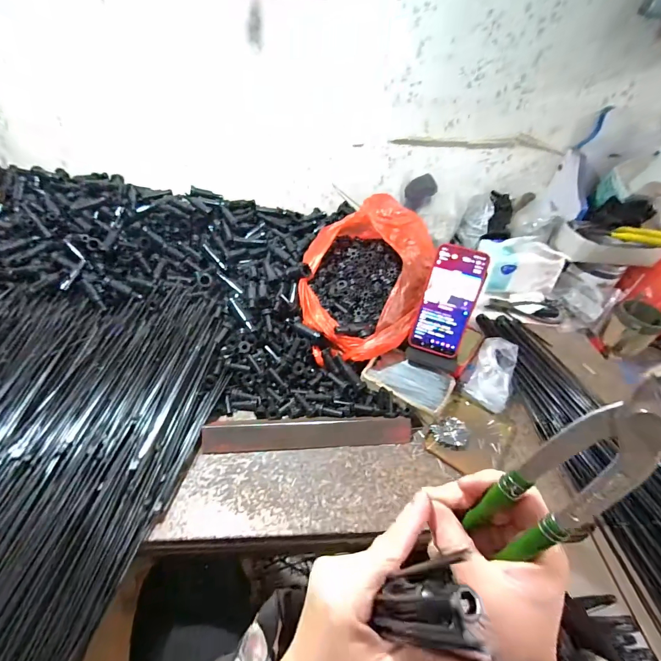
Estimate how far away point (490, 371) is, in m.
0.556
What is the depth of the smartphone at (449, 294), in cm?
53.9
